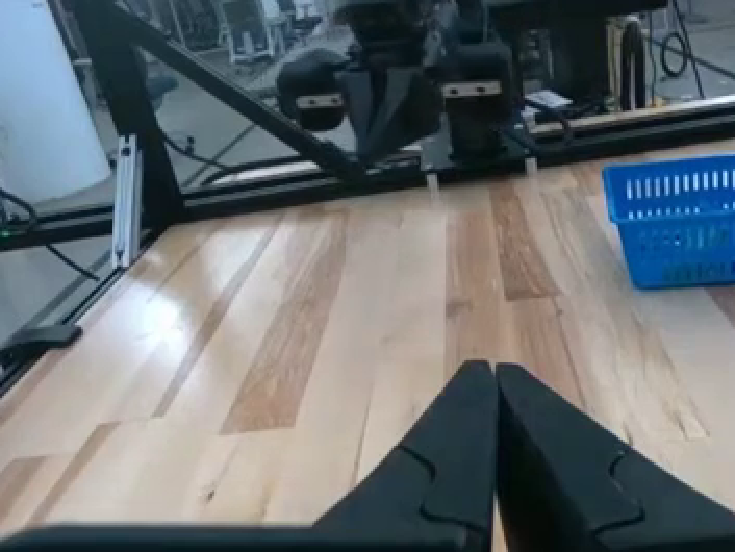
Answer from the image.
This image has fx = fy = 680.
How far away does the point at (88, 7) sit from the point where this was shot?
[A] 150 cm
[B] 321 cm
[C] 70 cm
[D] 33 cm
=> C
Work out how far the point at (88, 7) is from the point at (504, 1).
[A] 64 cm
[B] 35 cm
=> A
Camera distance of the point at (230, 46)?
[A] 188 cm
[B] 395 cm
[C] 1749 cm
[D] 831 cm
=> B
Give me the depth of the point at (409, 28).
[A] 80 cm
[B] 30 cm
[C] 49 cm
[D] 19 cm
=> C
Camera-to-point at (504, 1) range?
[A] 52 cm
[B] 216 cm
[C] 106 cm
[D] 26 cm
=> C
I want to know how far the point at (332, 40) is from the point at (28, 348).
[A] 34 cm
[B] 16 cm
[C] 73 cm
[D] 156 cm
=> A
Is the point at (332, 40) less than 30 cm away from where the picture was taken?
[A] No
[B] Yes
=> A
